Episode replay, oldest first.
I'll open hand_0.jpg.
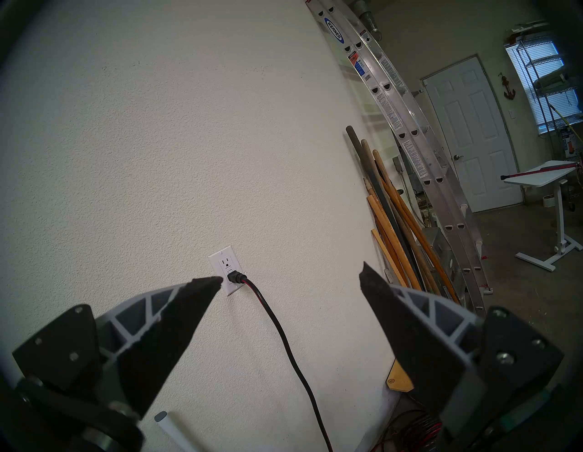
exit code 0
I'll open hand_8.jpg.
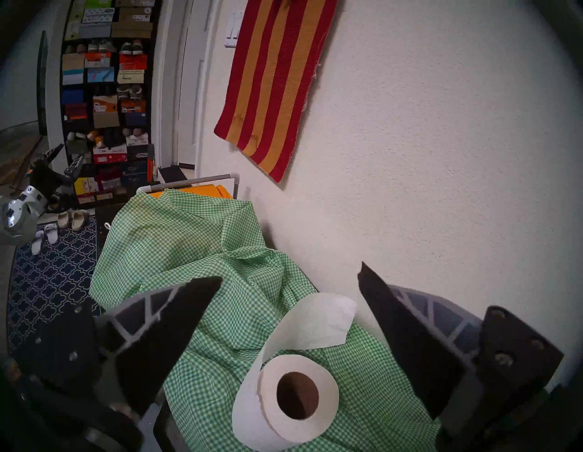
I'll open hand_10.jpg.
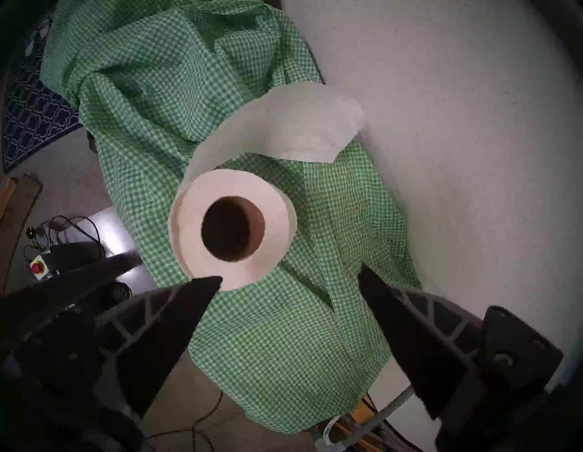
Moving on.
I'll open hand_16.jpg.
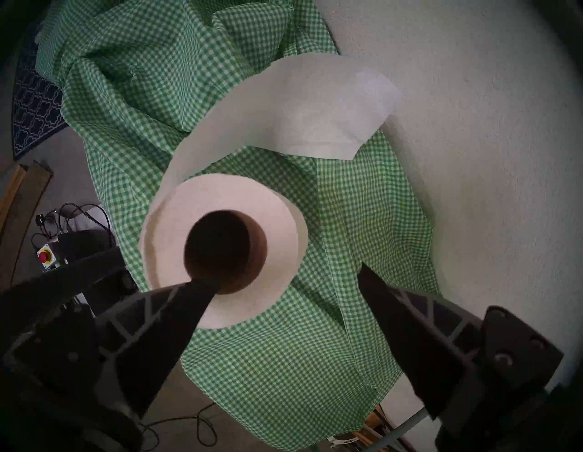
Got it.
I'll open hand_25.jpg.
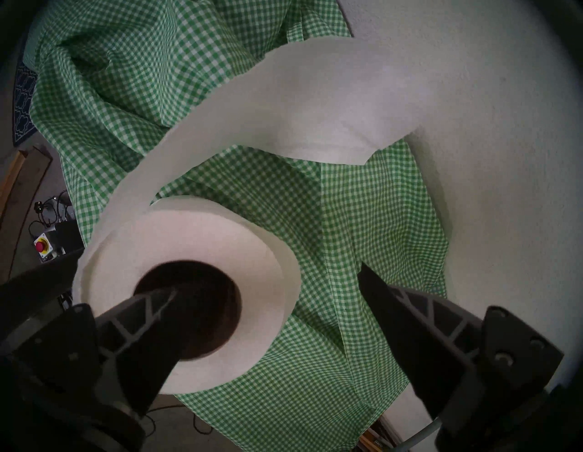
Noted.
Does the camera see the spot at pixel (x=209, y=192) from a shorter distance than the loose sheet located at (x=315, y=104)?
No.
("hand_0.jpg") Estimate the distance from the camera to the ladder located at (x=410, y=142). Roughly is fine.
Roughly 47 inches.
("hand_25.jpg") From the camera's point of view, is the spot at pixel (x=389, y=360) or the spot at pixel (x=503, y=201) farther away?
The spot at pixel (x=389, y=360).
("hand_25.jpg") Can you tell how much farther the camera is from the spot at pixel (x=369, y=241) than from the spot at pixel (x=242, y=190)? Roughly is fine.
Roughly 2 inches.
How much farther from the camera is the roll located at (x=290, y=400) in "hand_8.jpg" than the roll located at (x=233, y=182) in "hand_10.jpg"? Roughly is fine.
3 inches.
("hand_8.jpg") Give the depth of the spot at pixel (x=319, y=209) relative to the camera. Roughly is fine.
Roughly 19 inches.
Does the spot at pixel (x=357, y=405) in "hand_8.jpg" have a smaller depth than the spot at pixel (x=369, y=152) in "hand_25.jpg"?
No.
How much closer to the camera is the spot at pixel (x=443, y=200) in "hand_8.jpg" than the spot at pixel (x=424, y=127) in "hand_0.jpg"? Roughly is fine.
36 inches.
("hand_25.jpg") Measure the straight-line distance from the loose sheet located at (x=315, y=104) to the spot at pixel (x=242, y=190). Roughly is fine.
Roughly 3 inches.
